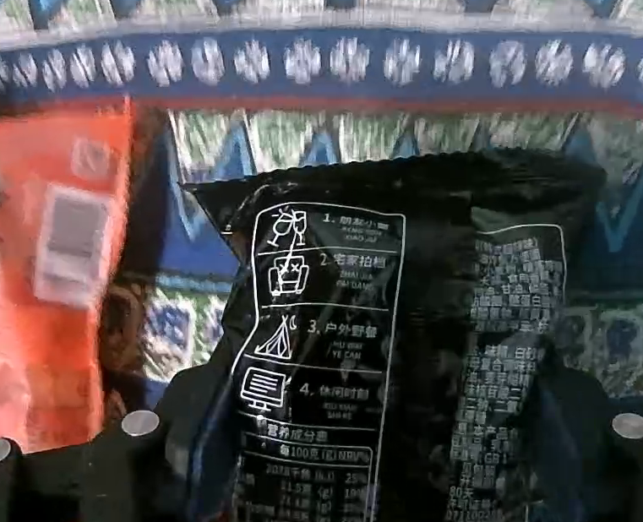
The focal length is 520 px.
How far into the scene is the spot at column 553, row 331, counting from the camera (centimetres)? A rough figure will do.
Roughly 9 centimetres.
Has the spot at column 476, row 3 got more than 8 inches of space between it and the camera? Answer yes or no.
No.
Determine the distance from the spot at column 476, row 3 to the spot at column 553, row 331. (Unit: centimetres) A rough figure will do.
The distance is about 9 centimetres.
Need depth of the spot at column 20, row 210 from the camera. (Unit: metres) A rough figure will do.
Roughly 0.13 metres.
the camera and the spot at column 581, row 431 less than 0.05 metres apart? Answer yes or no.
No.
